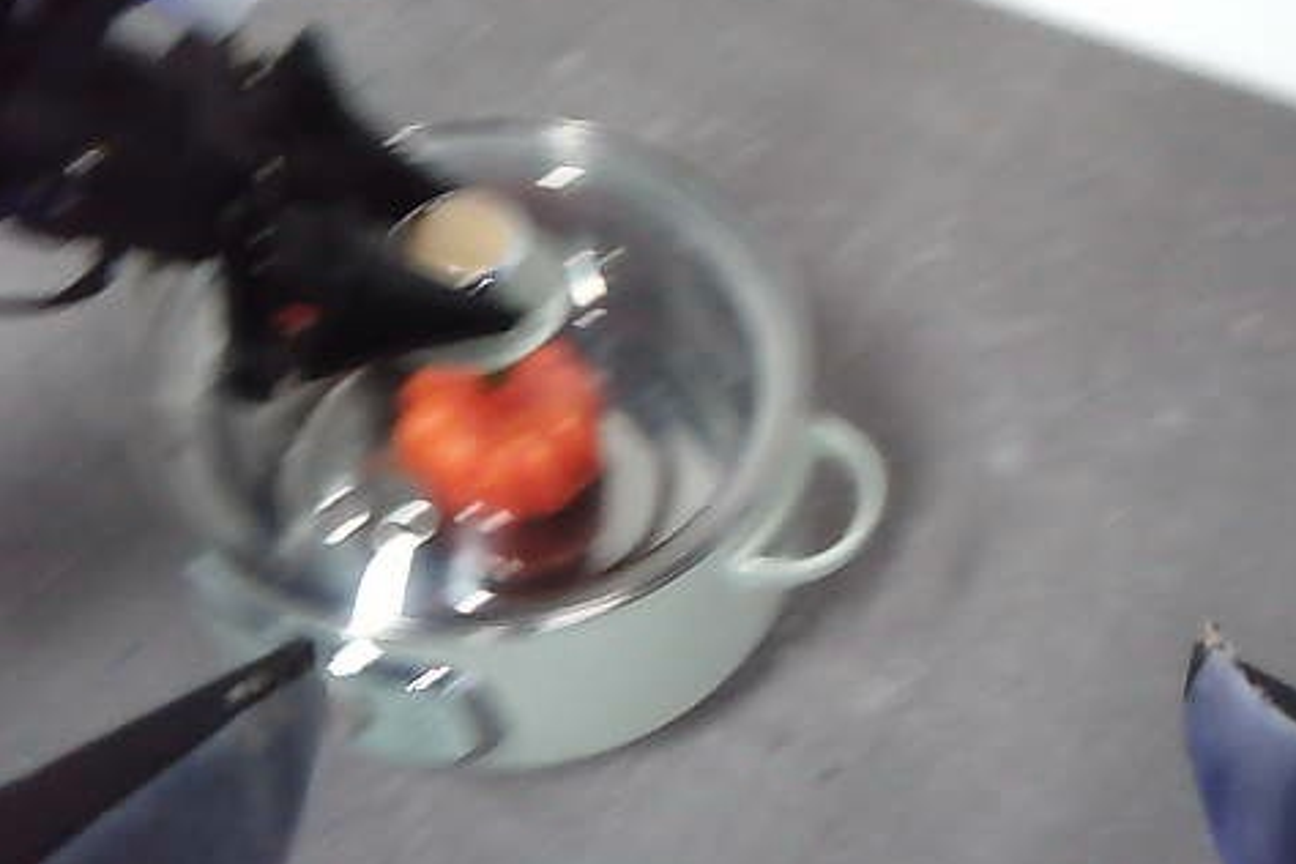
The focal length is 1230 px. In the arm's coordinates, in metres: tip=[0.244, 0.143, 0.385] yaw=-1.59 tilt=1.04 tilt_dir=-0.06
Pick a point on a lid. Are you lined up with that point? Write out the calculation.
Lid: at (296, 482)
Where the gripper would land if lowered vertically: below the picture
Gap right in the picture ≈ -0.171 m
Gap up in the picture ≈ 0.242 m
Picture right, in the arm's axes = (cos(yaw), sin(yaw)) = (cos(-1.59), sin(-1.59)) = (-0.019, -1.000)
Picture up, in the arm's axes = (-sin(yaw), cos(yaw)) = (1.000, -0.019)
Move = gap right × picture right + gap up × picture up = -0.171 × (-0.019, -1.000) + 0.242 × (1.000, -0.019) = (0.245, 0.166) m
New position = tip + move = (0.244, 0.143) + (0.245, 0.166) = (0.489, 0.309) m
Length of the move = √(0.245² + 0.166²) = 0.296 m
Lined up (within 0.02 m)? 0.296 ≥ 0.02, so no
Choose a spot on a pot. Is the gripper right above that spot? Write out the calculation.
Pot: at (460, 660)
Where the gripper would land if lowered vertically: below the picture
Gap right in the picture ≈ -0.077 m
Gap up in the picture ≈ 0.126 m
Picture right, in the arm's axes = (cos(yaw), sin(yaw)) = (cos(-1.59), sin(-1.59)) = (-0.019, -1.000)
Picture up, in the arm's axes = (-sin(yaw), cos(yaw)) = (1.000, -0.019)
Move = gap right × picture right + gap up × picture up = -0.077 × (-0.019, -1.000) + 0.126 × (1.000, -0.019) = (0.127, 0.075) m
New position = tip + move = (0.244, 0.143) + (0.127, 0.075) = (0.371, 0.218) m
Length of the move = √(0.127² + 0.075²) = 0.147 m
Lined up (within 0.02 m)? 0.147 ≥ 0.02, so no
